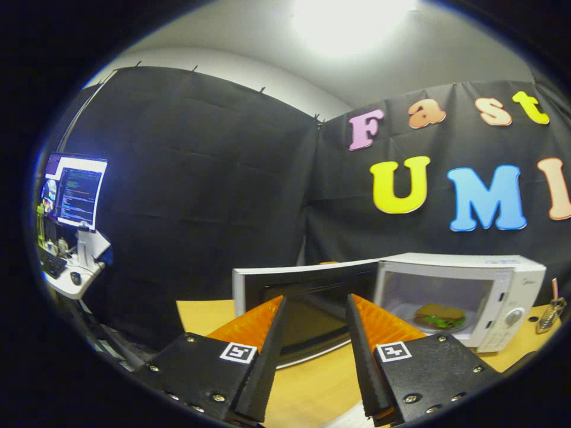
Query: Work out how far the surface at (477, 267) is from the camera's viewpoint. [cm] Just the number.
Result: 19.9
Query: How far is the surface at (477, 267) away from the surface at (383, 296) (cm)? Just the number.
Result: 24.2
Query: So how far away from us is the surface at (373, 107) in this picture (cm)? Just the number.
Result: 104.1
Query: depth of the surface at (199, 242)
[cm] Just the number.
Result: 95.2
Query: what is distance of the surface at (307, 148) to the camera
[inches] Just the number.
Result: 52.9
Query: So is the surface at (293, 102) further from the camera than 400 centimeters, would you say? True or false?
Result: false
